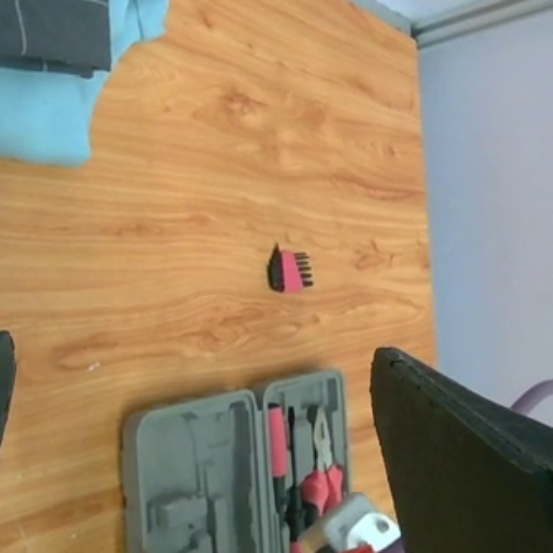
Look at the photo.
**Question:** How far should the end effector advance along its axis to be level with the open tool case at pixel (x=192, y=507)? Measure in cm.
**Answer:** approximately 8.0 centimetres

